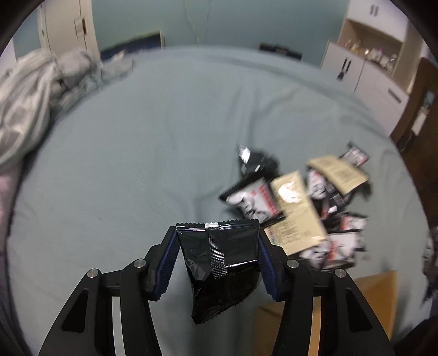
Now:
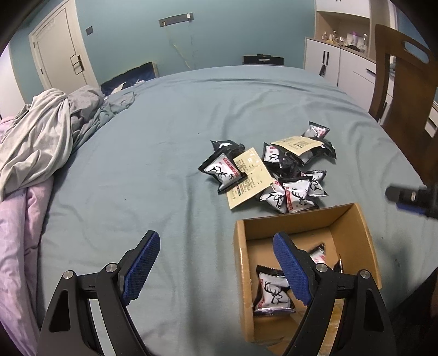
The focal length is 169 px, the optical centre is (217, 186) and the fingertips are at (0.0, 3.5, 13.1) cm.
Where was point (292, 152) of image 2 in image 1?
[339, 186]
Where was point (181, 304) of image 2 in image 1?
out of view
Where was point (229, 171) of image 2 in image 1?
[264, 208]
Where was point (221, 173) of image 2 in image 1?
[253, 210]
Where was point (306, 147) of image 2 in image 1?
[353, 182]
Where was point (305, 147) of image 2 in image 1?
[351, 182]
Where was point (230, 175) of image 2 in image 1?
[264, 215]
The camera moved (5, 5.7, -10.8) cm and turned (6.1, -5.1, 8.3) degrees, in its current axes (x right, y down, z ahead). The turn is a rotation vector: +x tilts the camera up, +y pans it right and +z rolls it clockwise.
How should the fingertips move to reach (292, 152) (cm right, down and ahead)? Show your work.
Match in image 1: (339, 186)
Lens distortion: too large to triangulate
Depth by eye: about 28.8 cm
Right of the camera: about 14.1 cm
Down from the camera: about -6.4 cm
From the fingertips = (right, down, depth) - fingertips = (14.1, -6.4, 28.8) - (0.0, 3.5, 13.1) = (14.1, -9.9, 15.7) cm
Between the fingers? no
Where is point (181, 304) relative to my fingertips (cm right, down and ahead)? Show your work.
Match in image 1: out of view, so can't triangulate
Depth by eye: about 18.3 cm
Right of the camera: about -4.8 cm
Down from the camera: about 15.8 cm
From the fingertips = (right, down, depth) - fingertips = (-4.8, 15.8, 18.3) - (0.0, 3.5, 13.1) = (-4.8, 12.3, 5.2) cm
Between the fingers? no
